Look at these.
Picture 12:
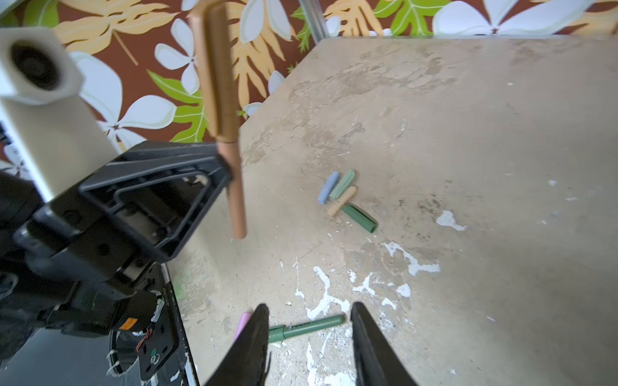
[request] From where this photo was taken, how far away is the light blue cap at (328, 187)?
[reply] 36.8 centimeters
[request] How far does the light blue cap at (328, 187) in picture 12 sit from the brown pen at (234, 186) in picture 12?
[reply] 24.5 centimeters
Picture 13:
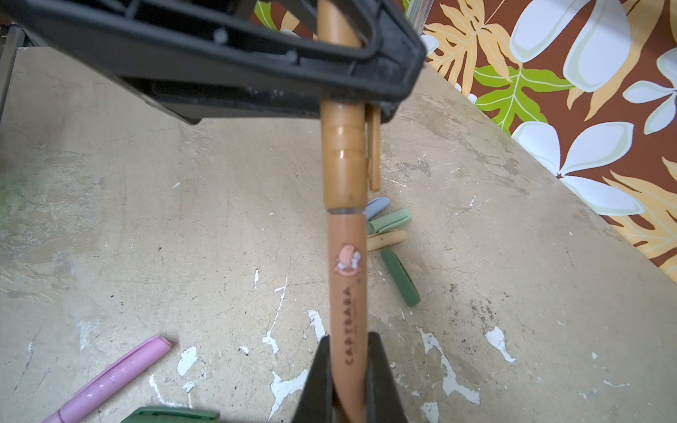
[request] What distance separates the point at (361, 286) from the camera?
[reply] 7.0 centimeters
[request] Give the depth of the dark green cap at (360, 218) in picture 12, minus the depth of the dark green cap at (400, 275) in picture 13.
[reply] 6.6 centimeters
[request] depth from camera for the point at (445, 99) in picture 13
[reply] 50.9 centimeters
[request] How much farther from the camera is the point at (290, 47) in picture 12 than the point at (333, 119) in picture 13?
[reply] 61.8 centimeters
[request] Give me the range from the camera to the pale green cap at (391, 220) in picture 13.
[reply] 28.5 centimeters
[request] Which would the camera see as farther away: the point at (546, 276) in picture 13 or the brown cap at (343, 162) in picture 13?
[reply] The point at (546, 276) in picture 13
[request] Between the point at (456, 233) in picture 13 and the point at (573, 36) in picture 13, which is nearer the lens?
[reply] The point at (456, 233) in picture 13
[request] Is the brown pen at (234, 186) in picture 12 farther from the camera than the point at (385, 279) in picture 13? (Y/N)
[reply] N
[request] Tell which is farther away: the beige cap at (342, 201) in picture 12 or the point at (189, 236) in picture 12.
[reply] The beige cap at (342, 201) in picture 12
